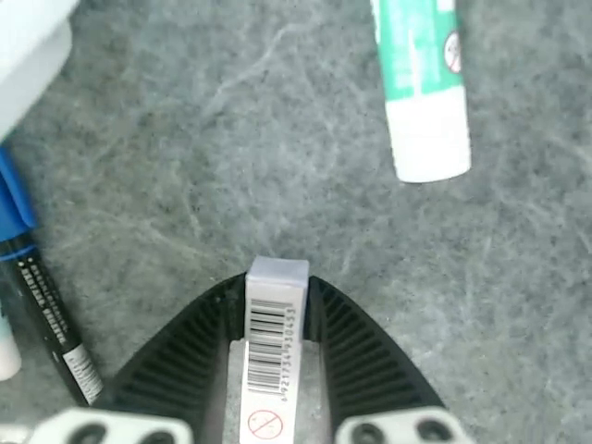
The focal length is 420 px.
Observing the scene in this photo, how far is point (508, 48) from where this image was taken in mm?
118

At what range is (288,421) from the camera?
13.0 centimetres

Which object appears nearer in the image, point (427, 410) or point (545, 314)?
point (427, 410)

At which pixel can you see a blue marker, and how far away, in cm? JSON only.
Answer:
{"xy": [17, 217], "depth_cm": 12.1}

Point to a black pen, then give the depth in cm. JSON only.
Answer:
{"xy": [58, 324], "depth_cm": 13.2}

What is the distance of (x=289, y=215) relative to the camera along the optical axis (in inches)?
5.09

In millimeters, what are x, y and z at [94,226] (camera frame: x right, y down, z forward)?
(-65, 1, 128)

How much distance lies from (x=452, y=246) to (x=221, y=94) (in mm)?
85

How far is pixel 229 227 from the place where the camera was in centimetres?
13.0

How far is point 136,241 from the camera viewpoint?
0.427ft

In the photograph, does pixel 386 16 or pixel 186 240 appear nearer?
pixel 386 16

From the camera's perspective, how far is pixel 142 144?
122mm

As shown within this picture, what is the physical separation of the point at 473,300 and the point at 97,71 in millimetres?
135

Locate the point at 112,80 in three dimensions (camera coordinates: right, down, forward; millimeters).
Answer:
(-54, -40, 116)

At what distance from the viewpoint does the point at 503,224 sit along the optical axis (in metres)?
0.133

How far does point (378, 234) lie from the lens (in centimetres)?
13.2

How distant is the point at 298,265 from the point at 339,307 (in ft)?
0.069

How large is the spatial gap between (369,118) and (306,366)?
3.27 inches
